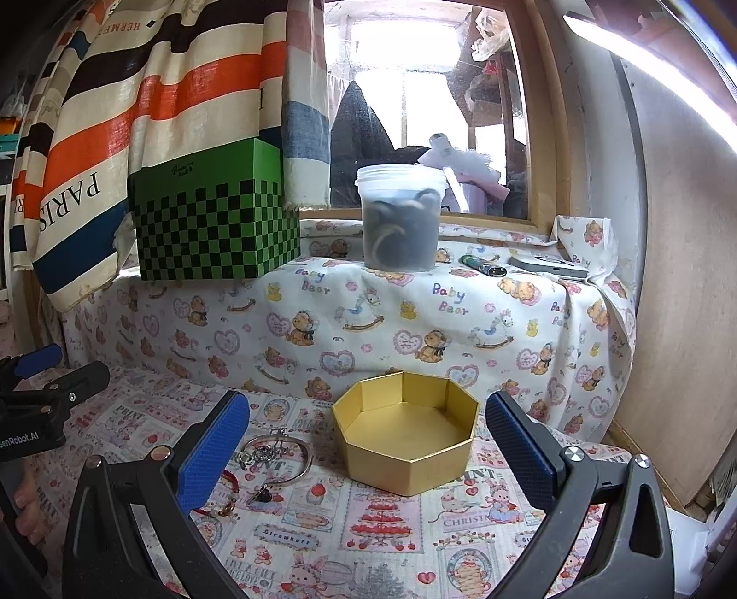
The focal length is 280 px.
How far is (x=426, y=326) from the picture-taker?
0.27 meters

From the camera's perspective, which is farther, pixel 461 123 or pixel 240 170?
pixel 461 123

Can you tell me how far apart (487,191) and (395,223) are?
0.27 meters

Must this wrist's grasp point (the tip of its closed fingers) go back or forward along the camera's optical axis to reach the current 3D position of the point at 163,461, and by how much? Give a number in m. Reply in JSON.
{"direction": "back", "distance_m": 0.074}

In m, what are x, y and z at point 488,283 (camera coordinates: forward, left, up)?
(0.251, -0.114, 0.026)

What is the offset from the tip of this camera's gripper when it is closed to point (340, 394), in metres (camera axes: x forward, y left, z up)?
(0.172, 0.033, -0.056)

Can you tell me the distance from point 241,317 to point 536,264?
33.3 centimetres

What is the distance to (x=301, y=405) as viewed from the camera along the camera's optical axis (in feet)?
0.95

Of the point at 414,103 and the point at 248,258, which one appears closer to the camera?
the point at 248,258

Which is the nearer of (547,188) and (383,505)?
(383,505)

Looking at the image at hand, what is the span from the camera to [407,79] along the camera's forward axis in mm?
467

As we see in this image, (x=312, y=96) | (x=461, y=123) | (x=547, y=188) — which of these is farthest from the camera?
(x=461, y=123)

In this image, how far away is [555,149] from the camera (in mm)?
328

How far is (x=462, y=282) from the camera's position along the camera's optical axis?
253mm

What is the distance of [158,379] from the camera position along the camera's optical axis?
0.993 ft

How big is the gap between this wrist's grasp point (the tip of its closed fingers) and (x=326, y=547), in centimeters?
11.8

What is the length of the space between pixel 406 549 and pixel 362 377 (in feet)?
0.60

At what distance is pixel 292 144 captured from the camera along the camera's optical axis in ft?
0.82

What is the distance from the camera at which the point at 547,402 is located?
0.28 m

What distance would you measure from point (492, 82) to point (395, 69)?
223mm

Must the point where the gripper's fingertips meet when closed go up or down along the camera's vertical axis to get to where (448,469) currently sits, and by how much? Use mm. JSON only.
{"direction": "down", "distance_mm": 81}

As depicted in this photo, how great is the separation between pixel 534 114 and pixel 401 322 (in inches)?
16.34

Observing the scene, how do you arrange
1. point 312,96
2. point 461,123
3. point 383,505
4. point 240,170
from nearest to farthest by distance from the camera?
point 383,505 → point 240,170 → point 312,96 → point 461,123

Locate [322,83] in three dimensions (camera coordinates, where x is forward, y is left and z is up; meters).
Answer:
(0.261, 0.057, 0.279)

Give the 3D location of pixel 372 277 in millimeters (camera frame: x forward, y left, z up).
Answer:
(260, -4, 31)

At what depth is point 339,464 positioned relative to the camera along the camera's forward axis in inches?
8.36

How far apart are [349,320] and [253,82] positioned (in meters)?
0.36
